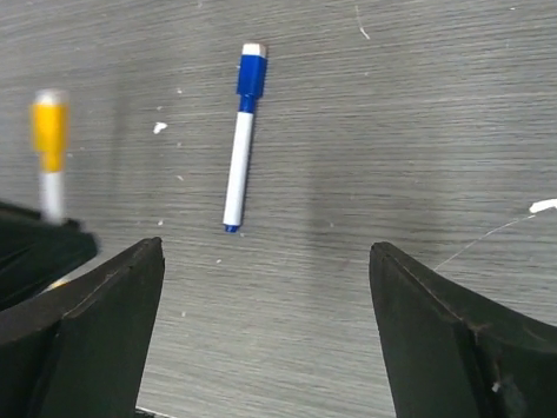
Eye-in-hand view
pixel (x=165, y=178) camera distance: 11.9 inches.
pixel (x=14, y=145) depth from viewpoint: 14.1 inches.
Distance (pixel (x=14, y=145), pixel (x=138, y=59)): 5.3 inches.
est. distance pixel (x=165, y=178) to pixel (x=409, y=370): 8.9 inches.
